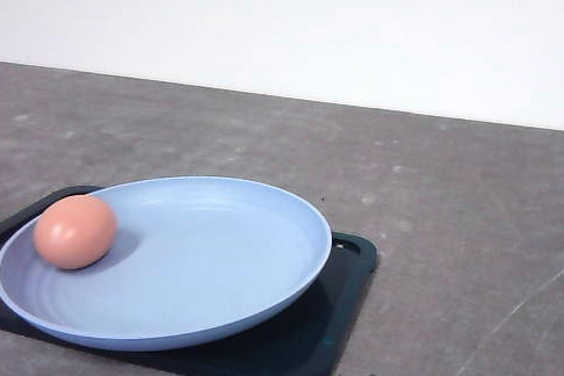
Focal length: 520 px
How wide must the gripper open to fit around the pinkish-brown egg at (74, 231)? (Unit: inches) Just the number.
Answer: 2.0
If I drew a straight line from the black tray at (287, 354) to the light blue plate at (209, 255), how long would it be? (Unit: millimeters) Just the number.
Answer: 111
